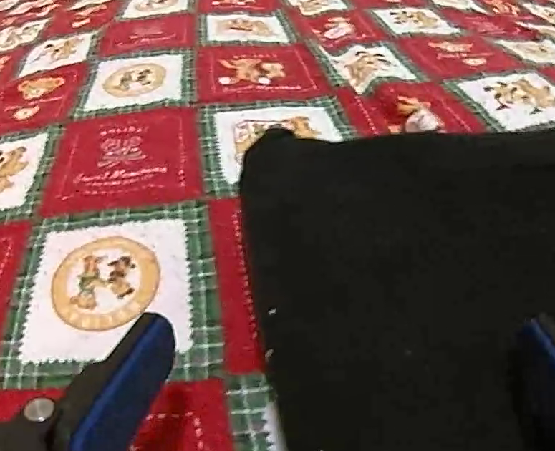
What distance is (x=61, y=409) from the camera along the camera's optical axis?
7.7 cm

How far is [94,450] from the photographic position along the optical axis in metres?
0.074

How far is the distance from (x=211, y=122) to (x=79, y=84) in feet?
0.444

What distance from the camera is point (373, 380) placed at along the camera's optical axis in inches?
4.99

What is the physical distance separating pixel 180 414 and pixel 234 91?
22.5 centimetres

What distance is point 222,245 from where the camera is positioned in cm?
19.5

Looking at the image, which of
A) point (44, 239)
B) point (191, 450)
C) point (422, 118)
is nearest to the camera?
point (191, 450)

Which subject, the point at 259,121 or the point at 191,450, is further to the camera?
the point at 259,121

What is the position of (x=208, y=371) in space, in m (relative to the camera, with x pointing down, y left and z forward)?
(0.052, 0.026, 0.149)

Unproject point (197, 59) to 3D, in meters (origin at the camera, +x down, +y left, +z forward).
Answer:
(-0.131, 0.068, 0.334)

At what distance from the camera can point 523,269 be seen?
14.5cm

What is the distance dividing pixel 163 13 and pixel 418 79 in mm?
277

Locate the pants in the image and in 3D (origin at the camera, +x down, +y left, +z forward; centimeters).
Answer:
[500, 278], at (2.0, -8.0, 14.4)

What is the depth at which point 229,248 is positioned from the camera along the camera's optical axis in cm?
19.3

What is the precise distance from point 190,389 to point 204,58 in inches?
10.65

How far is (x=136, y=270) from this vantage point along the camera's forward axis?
0.184 m

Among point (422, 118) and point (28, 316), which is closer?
point (28, 316)

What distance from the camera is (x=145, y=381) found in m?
0.104

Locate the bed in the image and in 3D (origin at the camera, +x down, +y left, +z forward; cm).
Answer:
[142,107], at (-7.9, 9.5, 28.5)
